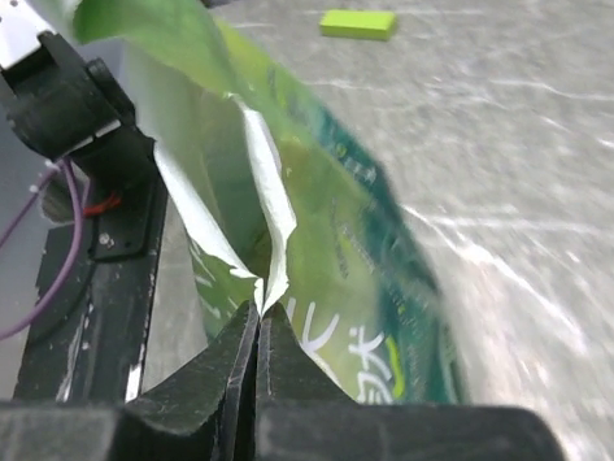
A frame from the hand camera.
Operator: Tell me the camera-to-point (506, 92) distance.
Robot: Roughly 445mm.
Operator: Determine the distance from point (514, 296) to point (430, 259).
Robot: Roughly 63mm.
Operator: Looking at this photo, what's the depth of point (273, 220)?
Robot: Roughly 133mm.
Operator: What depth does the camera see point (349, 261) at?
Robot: Roughly 175mm.
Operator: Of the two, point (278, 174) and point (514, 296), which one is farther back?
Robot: Point (514, 296).
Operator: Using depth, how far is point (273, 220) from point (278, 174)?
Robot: Roughly 12mm.
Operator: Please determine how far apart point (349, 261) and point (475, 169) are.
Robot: Roughly 272mm.
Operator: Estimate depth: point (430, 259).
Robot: Roughly 381mm.
